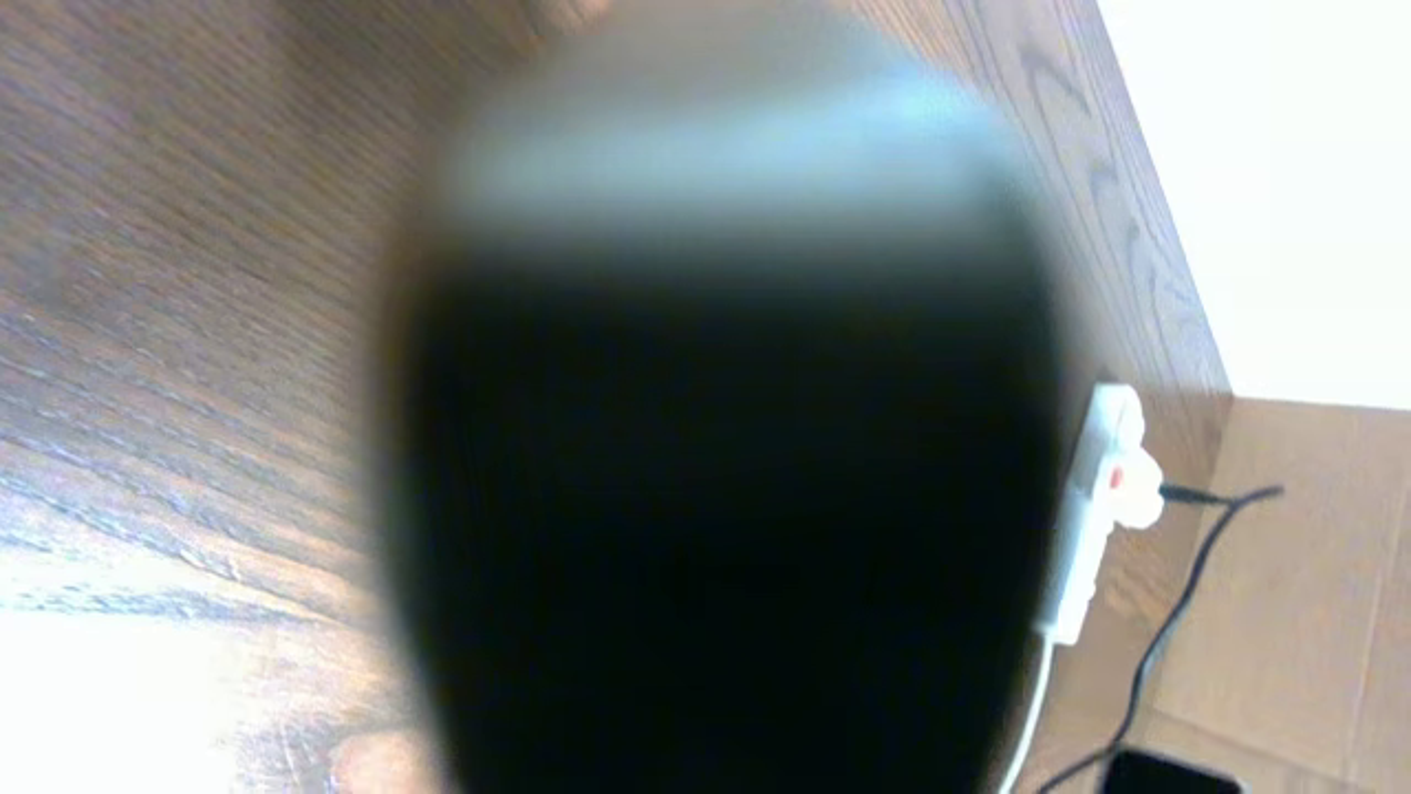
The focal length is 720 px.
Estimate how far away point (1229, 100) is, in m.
0.534
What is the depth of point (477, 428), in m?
0.227
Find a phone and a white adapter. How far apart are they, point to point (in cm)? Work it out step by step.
Phone: pixel (1138, 764), depth ≈ 23.2 cm
White adapter: pixel (1114, 475), depth ≈ 52.4 cm
Offset across the image ≈ 16.9 cm
Depth offset = 52.4 - 23.2 = 29.2 cm
Straight-line distance = √(offset across the image² + depth offset²) = √(16.9² + 29.2²) = 33.7 cm
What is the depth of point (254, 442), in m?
0.191
